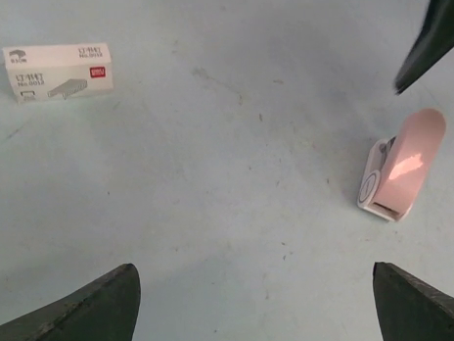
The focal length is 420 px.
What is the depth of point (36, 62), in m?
0.224
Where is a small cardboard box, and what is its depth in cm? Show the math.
Pixel: (55, 73)
Edge pixels: (8, 75), (110, 66)
Span in the image = √((110 - 8)² + (75 - 66)²) = 102 px
Real span ≈ 5.3 cm
Distance from the camera = focal length × real span / span in the image = 420 × 5.3 / 102 = 21.8 cm
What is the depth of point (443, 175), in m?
0.309
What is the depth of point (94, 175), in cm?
23.8
